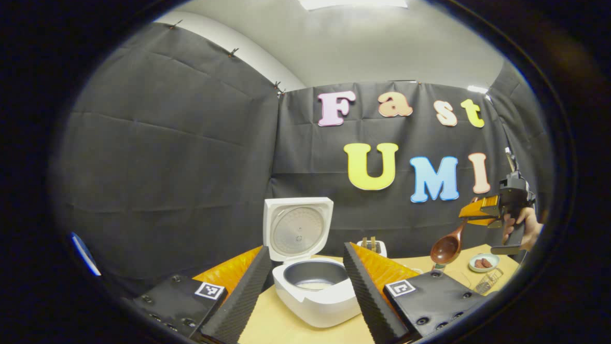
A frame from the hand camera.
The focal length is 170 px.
**Question:** In this picture, how far from the camera is the point at x=401, y=84? Give it in inches. Roughly is fine. Return JSON.
**Answer:** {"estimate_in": 40}

**Question:** Need depth of the white toaster at x=378, y=245 from the camera. Give it in inches. Roughly is fine. Return JSON.
**Answer:** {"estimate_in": 26}

**Question:** Estimate how far from the lens the point at x=398, y=123 is. Give it in inches. Roughly is fine. Return JSON.
**Answer:** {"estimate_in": 38}

**Question:** Give me the depth of the point at x=275, y=294. Give it in inches. Roughly is fine. Return JSON.
**Answer:** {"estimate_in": 18}

**Question:** How far off is the white toaster at x=378, y=245 from the point at x=259, y=112? Give it in inches. Roughly is fine. Return JSON.
**Answer:** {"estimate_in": 51}

**Question:** Seen from the camera, which is farther off, the point at x=327, y=127 or the point at x=341, y=78? Return JSON.
**Answer:** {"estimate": "point at x=341, y=78"}

**Question:** What is the depth value of the point at x=259, y=112? Give it in inches. Roughly is fine. Return JSON.
**Answer:** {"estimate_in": 48}

**Question:** I'd like the distance from the camera to the point at x=398, y=195. Give it in inches. Roughly is fine. Return JSON.
**Answer:** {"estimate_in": 35}

